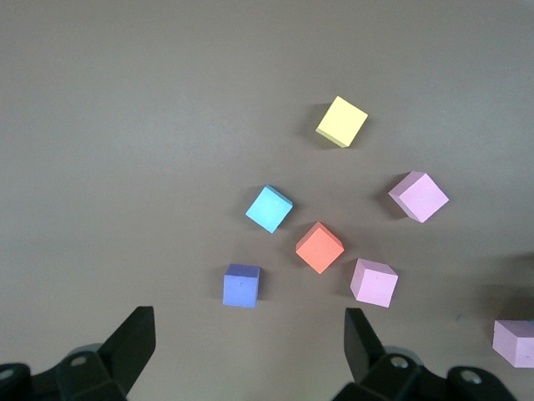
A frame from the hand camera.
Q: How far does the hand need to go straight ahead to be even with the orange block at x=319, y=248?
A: 40.4 cm
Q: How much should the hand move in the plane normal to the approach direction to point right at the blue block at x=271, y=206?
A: Right: 1.3 cm, up: 2.2 cm
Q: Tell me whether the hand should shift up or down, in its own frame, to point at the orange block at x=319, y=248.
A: Down
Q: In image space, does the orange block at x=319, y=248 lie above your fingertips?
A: Yes
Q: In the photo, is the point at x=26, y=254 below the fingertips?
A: No
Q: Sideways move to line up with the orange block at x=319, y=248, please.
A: Right: 9.8 cm
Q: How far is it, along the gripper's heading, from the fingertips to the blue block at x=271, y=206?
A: 40.6 cm
